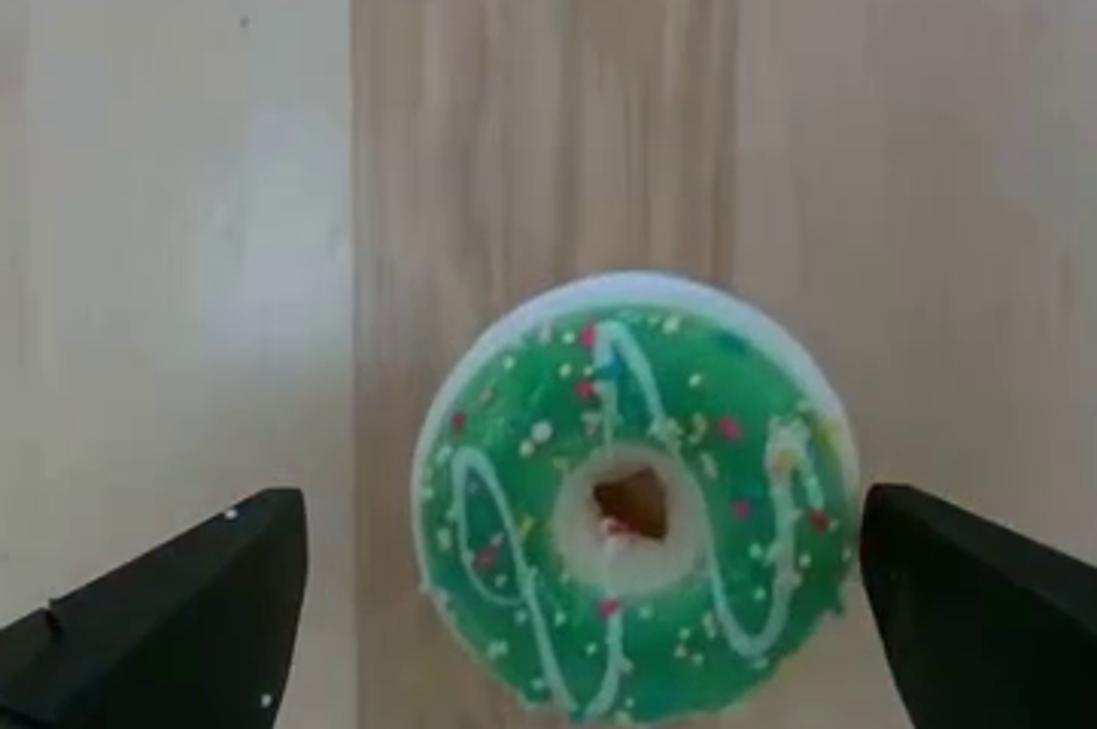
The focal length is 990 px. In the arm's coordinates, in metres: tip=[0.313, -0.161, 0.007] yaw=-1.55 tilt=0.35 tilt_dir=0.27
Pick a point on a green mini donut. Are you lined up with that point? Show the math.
Green mini donut: pixel (633, 457)
Spot straight below the gripper: (593, 537)
Gap right in the picture ≈ 0.004 m
Gap up in the picture ≈ 0.009 m
Picture right, in the arm's axes = (cos(yaw), sin(yaw)) = (cos(-1.55), sin(-1.55)) = (0.021, -1.000)
Picture up, in the arm's axes = (-sin(yaw), cos(yaw)) = (1.000, 0.021)
Move = gap right × picture right + gap up × picture up = 0.004 × (0.021, -1.000) + 0.009 × (1.000, 0.021) = (0.009, -0.004) m
Target = tip + move = (0.313, -0.161) + (0.009, -0.004) = (0.322, -0.165) m
Distance to move = √(0.009² + (-0.004)²) = 0.010 m
Lined up (within 0.02 m)? 0.010 < 0.02, so yes
